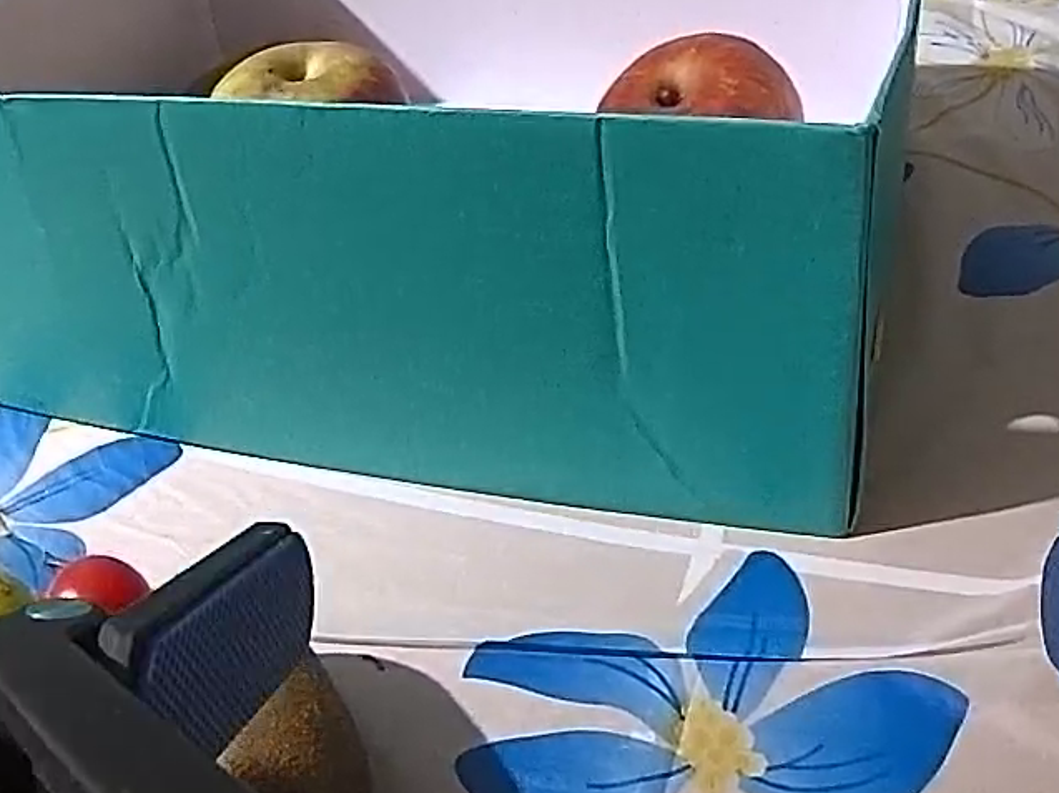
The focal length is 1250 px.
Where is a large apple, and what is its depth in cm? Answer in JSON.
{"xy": [705, 75], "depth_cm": 37.7}
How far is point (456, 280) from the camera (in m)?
0.270
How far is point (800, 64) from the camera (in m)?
0.445
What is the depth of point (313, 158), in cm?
25.9
